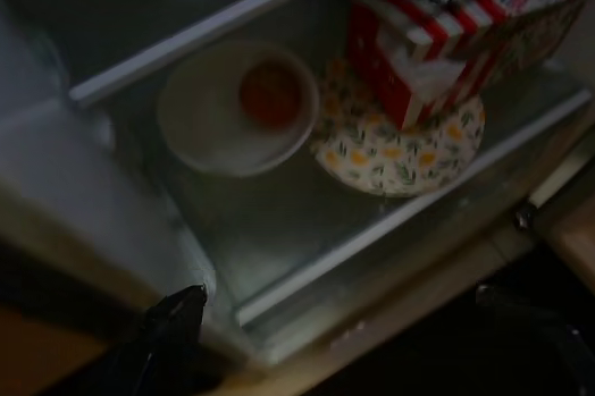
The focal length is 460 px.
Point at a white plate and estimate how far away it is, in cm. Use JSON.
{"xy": [239, 110], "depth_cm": 45.7}
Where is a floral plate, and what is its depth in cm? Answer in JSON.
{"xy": [403, 150], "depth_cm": 46.6}
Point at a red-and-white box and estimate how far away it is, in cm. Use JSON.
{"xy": [436, 36], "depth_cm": 37.5}
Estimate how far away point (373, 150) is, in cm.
46.7
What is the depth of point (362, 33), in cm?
43.2
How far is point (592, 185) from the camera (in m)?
0.554
